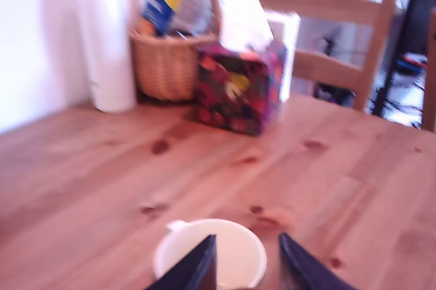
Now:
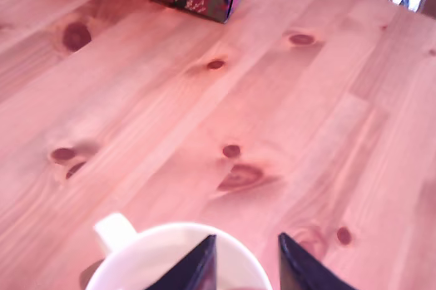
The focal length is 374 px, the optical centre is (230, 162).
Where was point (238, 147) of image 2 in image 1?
[261, 207]
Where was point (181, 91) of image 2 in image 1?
[224, 176]
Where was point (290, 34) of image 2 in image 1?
[304, 142]
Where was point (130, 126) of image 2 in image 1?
[189, 195]
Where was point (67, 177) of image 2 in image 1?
[148, 222]
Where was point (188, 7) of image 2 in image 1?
[233, 127]
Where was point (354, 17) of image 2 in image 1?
[354, 130]
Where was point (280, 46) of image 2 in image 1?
[296, 148]
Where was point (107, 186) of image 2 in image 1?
hidden
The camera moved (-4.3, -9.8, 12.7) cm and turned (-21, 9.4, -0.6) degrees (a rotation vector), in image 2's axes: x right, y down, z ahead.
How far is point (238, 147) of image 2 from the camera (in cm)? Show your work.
In image 1: (261, 207)
Lens distortion: small
Corrected for the turn = (261, 207) rotated by (21, -9.4, 0.6) degrees = (199, 67)
Parallax in y = 67 - 147 = -80 px
Pixels from centre = 67 - 162 = -95 px
Depth = (focal length * move down - pixels from centre * move ahead) / parallax = (374 * (-9.8) - (-95) * 12.7) / (-80) = (-3665.2 - (-1206.5)) / (-80) = -2458.7 / (-80) = 30.7 cm
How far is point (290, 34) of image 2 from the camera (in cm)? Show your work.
In image 1: (304, 142)
Lens distortion: small
Corrected for the turn = (304, 142) rotated by (21, -9.4, 0.6) degrees = (246, -3)
Parallax in x = 246 - 290 = -44 px
Pixels from centre = 246 - 230 = 16 px
Depth = (focal length * move right - pixels from centre * move ahead) / parallax = (374 * (-4.3) - 16 * 12.7) / (-44) = (-1608.2 - 203.2) / (-44) = -1811.4 / (-44) = 41.2 cm
